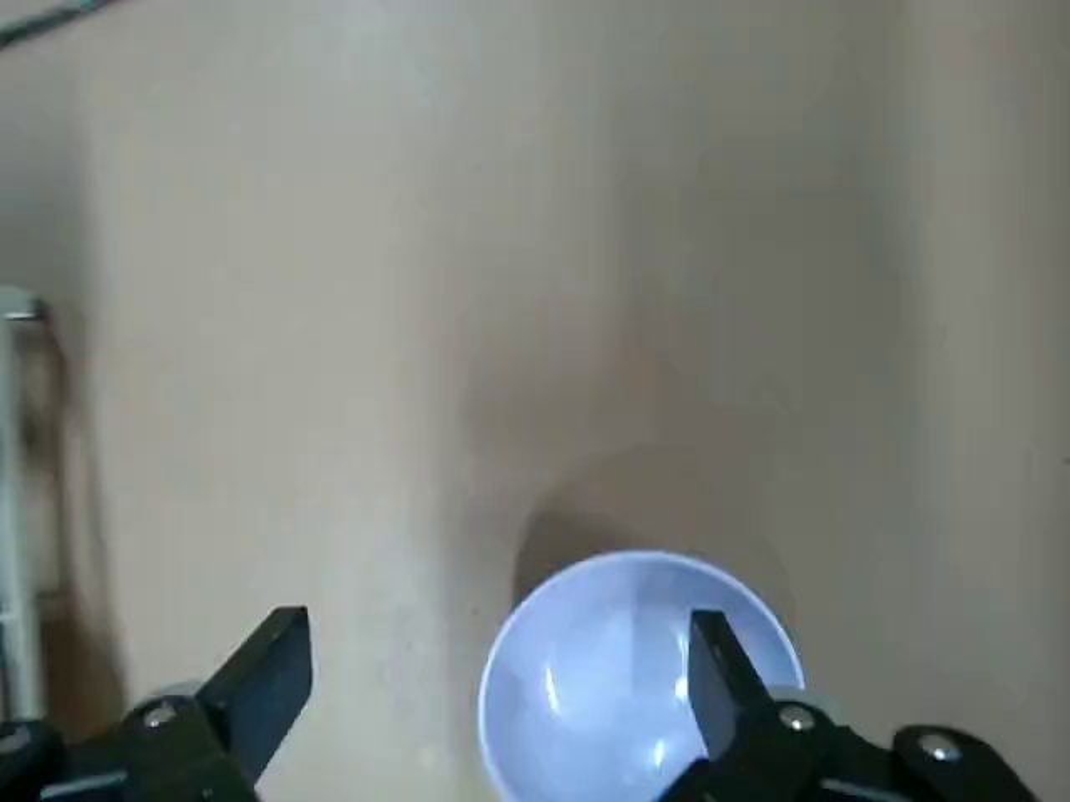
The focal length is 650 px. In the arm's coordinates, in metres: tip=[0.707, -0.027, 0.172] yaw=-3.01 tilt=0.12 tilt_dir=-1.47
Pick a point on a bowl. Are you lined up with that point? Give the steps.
Bowl: at (585, 710)
Spot straight below the gripper: (525, 512)
Gap right in the image ≈ 0.027 m
Gap up in the image ≈ -0.091 m
Image right, in the arm's axes = (cos(yaw), sin(yaw)) = (cos(-3.01), sin(-3.01)) = (-0.991, -0.131)
Image up, in the arm's axes = (-sin(yaw), cos(yaw)) = (0.131, -0.991)
Move = gap right · image right + gap up · image up = 0.027 · (-0.991, -0.131) + (-0.091) · (0.131, -0.991) = (-0.039, 0.087) m
Goal = tip + move = (0.707, -0.027) + (-0.039, 0.087) = (0.668, 0.060) m
Length of the move = √((-0.039)² + 0.087²) = 0.095 m
Lined up (within 0.02 m)? 0.095 ≥ 0.02, so no
